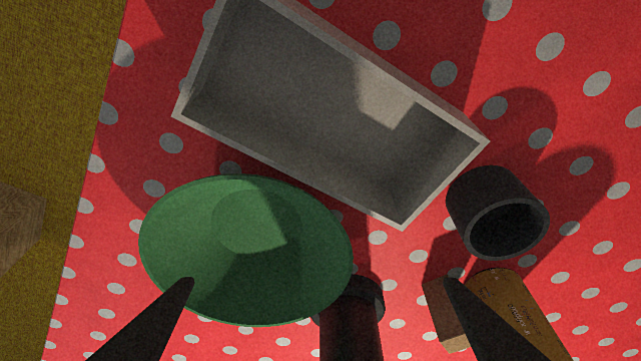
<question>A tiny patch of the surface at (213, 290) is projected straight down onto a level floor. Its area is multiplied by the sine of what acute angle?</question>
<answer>40 deg</answer>
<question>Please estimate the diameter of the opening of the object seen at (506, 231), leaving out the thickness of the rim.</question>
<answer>60 mm</answer>
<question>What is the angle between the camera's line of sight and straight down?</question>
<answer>33 deg</answer>
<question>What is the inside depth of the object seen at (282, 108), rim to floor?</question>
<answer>48 mm</answer>
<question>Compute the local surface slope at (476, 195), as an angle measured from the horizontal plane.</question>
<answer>89 deg</answer>
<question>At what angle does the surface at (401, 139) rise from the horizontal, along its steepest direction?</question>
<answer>0 deg</answer>
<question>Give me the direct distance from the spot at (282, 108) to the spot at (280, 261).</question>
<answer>167 mm</answer>
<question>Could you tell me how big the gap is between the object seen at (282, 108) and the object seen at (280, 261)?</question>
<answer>6 mm</answer>
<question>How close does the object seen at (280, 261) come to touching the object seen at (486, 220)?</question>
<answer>95 mm</answer>
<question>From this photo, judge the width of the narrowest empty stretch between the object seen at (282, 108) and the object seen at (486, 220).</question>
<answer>41 mm</answer>
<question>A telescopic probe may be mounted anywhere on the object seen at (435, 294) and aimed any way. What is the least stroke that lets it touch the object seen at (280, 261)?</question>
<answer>114 mm</answer>
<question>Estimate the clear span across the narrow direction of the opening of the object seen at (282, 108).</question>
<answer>88 mm</answer>
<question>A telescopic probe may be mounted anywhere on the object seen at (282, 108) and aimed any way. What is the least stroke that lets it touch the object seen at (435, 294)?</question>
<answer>136 mm</answer>
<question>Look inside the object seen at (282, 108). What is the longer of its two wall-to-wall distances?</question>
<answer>186 mm</answer>
